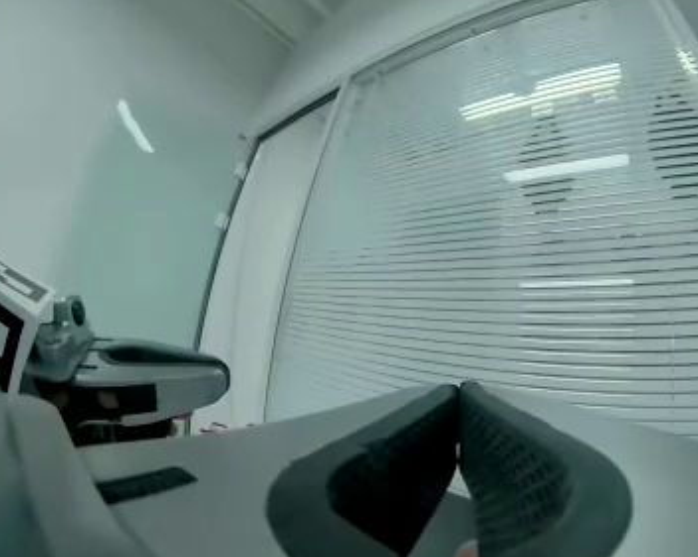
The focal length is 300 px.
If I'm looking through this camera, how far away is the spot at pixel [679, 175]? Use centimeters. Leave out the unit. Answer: 32
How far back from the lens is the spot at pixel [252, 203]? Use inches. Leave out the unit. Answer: 71
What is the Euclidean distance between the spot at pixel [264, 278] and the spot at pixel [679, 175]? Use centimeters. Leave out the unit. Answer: 150
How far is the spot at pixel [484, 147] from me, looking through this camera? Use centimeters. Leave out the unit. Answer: 68
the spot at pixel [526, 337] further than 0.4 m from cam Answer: Yes.
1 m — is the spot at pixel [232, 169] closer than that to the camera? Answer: No.
